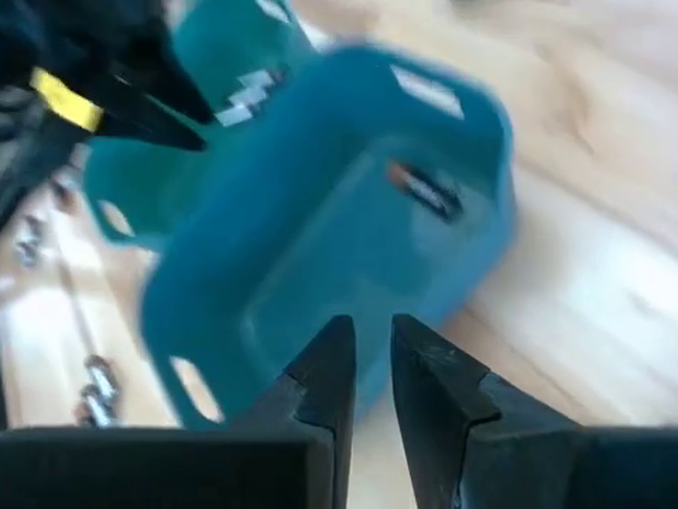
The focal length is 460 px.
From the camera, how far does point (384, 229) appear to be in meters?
0.29

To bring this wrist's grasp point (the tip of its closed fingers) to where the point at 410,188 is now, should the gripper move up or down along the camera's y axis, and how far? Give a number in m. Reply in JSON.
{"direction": "up", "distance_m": 0.059}

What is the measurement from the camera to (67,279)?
19.70 inches

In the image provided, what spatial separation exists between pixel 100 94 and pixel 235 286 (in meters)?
0.14

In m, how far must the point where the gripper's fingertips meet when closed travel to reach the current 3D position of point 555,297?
0.15

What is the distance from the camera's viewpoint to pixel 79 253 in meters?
0.50

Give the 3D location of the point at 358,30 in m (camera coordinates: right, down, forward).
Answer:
(0.015, -0.180, 0.370)

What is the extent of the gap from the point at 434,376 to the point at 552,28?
0.904 feet

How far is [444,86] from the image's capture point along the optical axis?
0.696 feet

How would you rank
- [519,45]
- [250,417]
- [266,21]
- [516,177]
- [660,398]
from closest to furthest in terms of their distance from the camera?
1. [250,417]
2. [660,398]
3. [516,177]
4. [519,45]
5. [266,21]

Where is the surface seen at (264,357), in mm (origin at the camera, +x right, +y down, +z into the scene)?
(-49, 68, 302)

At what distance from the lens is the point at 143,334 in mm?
258

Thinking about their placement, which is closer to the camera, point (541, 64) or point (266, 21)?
point (541, 64)

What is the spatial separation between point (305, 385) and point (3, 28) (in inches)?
11.14

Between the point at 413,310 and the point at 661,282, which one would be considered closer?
the point at 661,282

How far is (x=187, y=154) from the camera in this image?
1.398ft

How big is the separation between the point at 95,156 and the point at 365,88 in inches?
9.67

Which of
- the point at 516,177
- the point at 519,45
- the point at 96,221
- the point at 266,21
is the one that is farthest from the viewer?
the point at 266,21

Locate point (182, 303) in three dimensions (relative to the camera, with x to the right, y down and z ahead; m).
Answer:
(-0.099, 0.031, 0.286)

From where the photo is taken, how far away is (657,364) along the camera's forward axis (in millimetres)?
193

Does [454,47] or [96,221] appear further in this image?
[96,221]

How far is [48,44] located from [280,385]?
264 millimetres

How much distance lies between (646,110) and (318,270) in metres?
0.20

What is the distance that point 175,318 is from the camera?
27.9cm

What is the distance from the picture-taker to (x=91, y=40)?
25.4cm

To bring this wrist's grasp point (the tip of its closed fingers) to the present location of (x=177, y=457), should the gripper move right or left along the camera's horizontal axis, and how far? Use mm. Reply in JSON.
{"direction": "left", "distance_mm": 20}

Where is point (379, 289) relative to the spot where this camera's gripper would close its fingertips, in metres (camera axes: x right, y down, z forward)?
(0.016, 0.001, 0.166)
